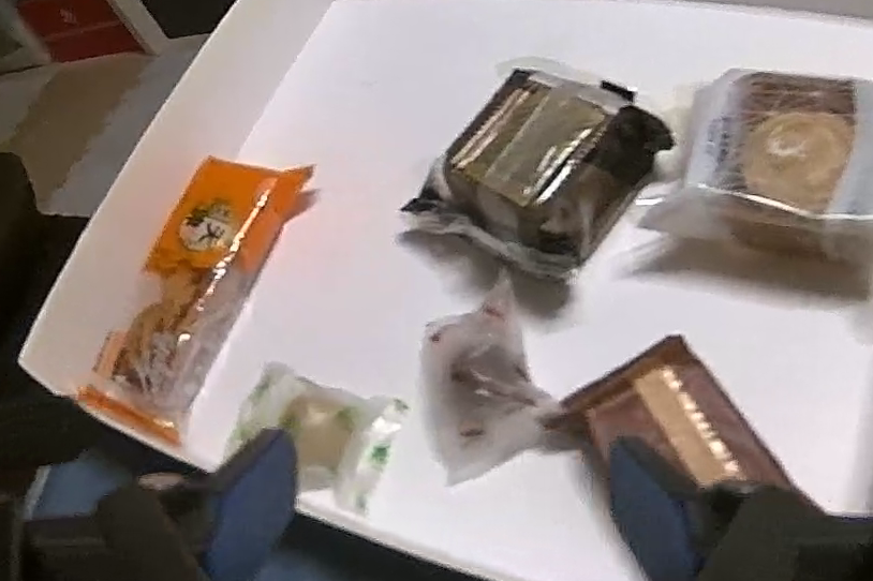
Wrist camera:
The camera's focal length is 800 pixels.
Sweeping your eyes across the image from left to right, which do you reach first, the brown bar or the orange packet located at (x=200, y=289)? The orange packet.
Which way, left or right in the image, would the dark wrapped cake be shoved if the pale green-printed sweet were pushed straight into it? Right.
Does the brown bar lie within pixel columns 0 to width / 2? No.
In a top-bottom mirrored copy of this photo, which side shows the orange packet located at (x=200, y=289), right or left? Left.
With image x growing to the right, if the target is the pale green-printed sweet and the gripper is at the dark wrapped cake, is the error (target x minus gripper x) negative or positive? Negative.
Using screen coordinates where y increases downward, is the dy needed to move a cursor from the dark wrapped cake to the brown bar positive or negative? Positive.
